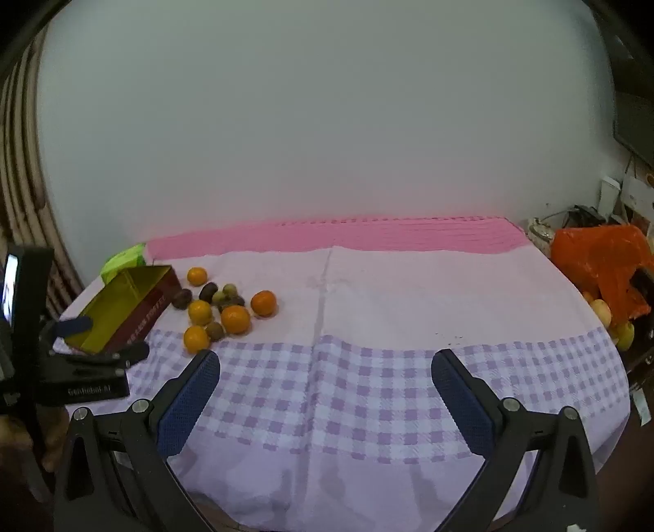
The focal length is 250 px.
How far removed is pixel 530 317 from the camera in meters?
0.275

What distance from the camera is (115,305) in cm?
39.6

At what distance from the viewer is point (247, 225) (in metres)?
0.646

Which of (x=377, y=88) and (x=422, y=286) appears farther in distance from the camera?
(x=377, y=88)

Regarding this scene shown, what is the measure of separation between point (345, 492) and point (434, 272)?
13.86 inches

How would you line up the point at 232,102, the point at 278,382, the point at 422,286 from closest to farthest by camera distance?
the point at 278,382 < the point at 422,286 < the point at 232,102

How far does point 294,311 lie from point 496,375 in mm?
280

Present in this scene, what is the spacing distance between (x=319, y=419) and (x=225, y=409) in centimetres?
10.3

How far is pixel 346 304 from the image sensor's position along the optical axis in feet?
1.127

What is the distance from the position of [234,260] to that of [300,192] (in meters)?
0.236

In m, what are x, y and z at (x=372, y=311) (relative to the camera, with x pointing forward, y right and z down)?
(0.337, 0.066, 0.046)

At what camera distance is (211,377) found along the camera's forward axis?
3.71 inches

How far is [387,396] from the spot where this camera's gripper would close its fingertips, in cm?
14.6

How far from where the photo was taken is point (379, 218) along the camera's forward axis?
0.604 m

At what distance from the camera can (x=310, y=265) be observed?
0.452 metres

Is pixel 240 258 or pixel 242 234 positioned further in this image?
pixel 242 234

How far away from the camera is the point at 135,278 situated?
0.447 meters

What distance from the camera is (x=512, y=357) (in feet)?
0.760

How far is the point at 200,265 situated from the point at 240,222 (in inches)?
7.97

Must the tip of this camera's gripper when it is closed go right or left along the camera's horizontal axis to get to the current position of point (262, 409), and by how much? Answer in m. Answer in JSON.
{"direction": "left", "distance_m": 0.064}

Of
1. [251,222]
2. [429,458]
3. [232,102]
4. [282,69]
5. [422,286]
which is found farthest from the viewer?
[251,222]

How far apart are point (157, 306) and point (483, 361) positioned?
0.491 meters

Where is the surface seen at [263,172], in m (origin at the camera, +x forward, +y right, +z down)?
(0.569, -0.148, -0.261)

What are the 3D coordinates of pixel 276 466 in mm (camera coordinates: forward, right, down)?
(174, -42, 168)

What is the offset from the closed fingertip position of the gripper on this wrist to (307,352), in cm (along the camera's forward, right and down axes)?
(16.3, -2.1, 5.3)

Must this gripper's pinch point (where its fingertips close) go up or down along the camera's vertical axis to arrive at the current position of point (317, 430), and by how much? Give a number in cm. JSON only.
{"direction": "down", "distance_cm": 10.2}
